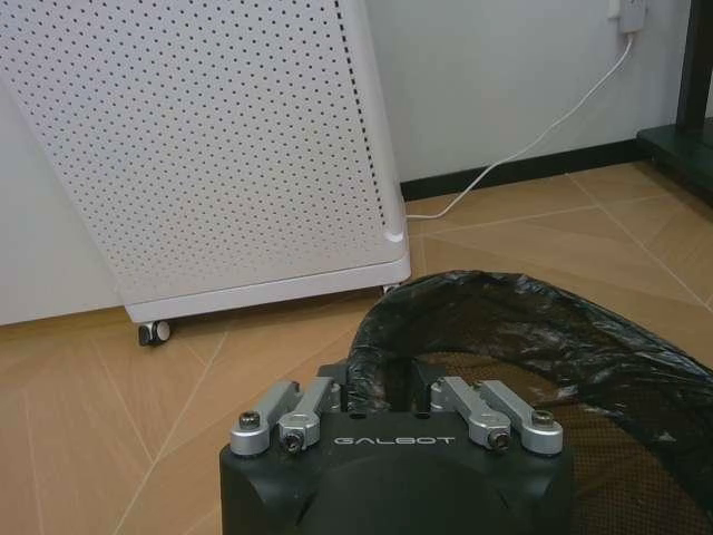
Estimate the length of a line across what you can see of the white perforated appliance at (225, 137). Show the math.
Physical size ≈ 54.4 cm
Edge pixels: (53, 165), (383, 113)
Size in the image = √((383 − 53)² + (165 − 113)²) = 334 px
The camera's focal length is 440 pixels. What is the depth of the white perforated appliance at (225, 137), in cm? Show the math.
Depth = focal length × physical size ÷ size in the image = 440 × 54.4 ÷ 334 = 71.7 cm
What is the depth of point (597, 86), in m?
1.066
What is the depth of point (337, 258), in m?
0.762
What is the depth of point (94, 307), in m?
0.924
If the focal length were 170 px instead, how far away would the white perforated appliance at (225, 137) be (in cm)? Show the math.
Depth = focal length × physical size ÷ size in the image = 170 × 54.4 ÷ 334 = 27.7 cm
